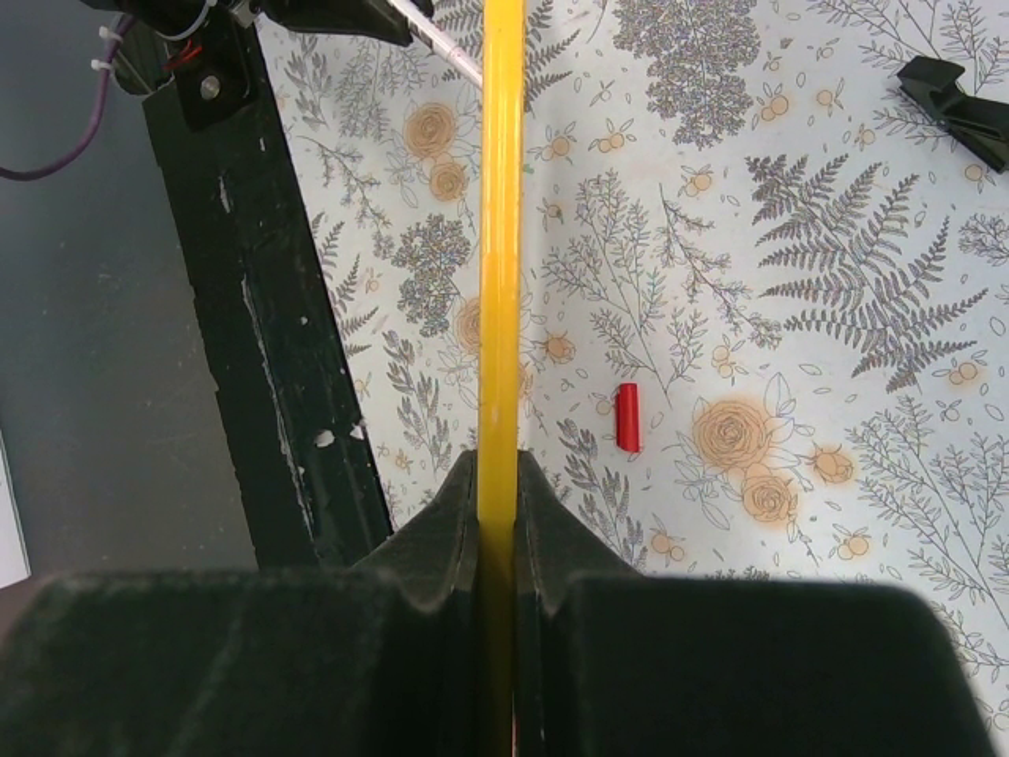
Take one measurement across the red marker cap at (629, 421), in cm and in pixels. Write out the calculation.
Physical size ~ 4.1 cm
Edges: (629, 384), (629, 451)
Apparent size = 451 - 384 = 67 px
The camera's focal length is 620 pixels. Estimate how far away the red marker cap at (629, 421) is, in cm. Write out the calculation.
Depth = focal length * physical size / apparent size = 620 * 4.1 / 67 = 37.9 cm
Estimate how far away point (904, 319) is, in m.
0.34
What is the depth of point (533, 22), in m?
0.41
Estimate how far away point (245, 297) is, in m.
0.49
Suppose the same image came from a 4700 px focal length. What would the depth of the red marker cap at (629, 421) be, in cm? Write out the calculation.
Depth = focal length * physical size / apparent size = 4700 * 4.1 / 67 = 287.6 cm
